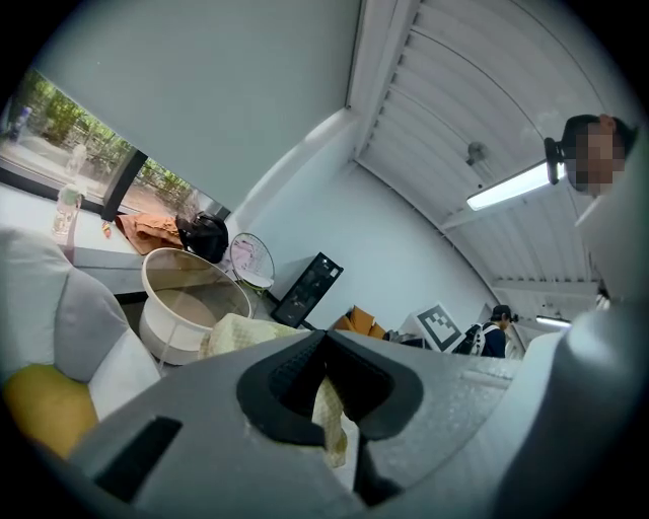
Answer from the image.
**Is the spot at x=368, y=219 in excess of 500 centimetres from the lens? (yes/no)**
No.

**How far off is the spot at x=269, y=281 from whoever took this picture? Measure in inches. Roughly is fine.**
Depth: 56 inches.

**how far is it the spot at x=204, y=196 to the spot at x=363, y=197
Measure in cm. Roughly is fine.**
Just about 225 centimetres.

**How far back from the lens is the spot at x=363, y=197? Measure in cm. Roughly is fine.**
245 centimetres.

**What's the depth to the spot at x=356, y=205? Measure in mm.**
The depth is 2433 millimetres.

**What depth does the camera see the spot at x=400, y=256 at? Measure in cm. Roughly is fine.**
It's roughly 241 centimetres from the lens.

